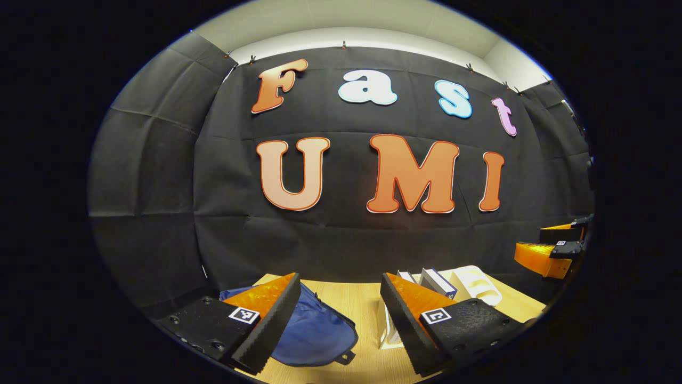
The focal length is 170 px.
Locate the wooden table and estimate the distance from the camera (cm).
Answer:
(362,304), 53.0 cm

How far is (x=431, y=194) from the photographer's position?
588mm

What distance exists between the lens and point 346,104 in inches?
23.60

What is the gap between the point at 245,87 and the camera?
0.632 metres

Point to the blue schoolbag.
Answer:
(314, 334)

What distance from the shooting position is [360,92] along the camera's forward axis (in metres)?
0.586

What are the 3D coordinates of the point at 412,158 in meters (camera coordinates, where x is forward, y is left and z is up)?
(0.586, -0.278, 0.160)

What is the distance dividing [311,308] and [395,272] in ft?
1.385

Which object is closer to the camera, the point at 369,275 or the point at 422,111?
the point at 422,111

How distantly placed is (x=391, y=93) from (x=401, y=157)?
1.072 ft

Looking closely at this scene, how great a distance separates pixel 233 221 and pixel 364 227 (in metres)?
0.573

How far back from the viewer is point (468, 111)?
19.90 inches

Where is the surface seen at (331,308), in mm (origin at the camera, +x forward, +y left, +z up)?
(438, 23, -415)

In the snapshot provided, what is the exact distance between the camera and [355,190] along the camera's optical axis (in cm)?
62.9

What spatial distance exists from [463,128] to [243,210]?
1.065 m

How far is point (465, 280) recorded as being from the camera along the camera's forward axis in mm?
364

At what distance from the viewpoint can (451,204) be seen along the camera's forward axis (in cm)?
57.8
